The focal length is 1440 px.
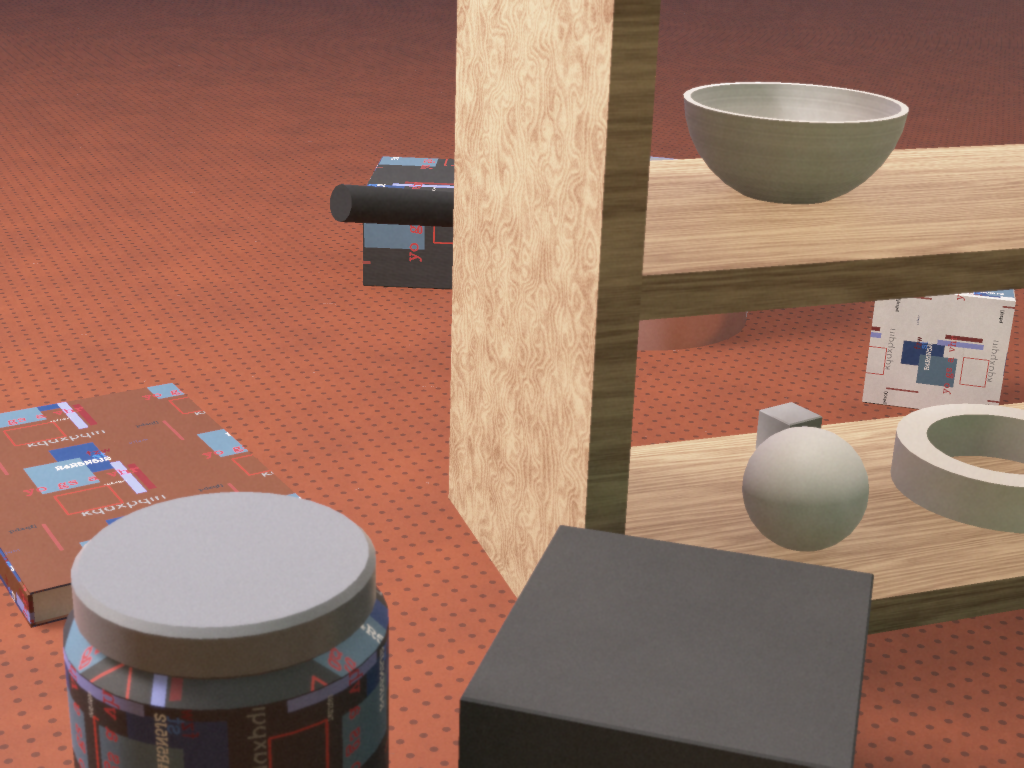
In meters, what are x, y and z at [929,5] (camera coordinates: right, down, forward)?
(0.864, -0.783, 2.987)

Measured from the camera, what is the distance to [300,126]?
1.618m

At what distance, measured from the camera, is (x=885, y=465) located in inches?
29.74

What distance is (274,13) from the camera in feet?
8.305

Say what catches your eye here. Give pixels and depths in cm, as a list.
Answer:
- jar (228, 639): 35.3 cm
- bowl (792, 146): 60.3 cm

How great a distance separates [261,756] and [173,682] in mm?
29

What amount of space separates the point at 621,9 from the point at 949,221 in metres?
0.206

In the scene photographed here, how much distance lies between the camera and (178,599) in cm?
36.5

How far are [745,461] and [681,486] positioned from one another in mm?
50

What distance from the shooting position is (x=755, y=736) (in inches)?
16.55

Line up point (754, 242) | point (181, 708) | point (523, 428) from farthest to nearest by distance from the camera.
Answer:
point (523, 428), point (754, 242), point (181, 708)

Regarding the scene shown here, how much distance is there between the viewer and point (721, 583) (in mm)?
505

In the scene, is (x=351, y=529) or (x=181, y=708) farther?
(x=351, y=529)

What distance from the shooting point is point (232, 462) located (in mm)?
734

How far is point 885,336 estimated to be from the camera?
0.867m

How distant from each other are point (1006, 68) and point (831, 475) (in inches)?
69.34

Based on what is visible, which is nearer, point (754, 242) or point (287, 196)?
point (754, 242)

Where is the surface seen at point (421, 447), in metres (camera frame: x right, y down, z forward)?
(-0.050, 0.035, 0.801)
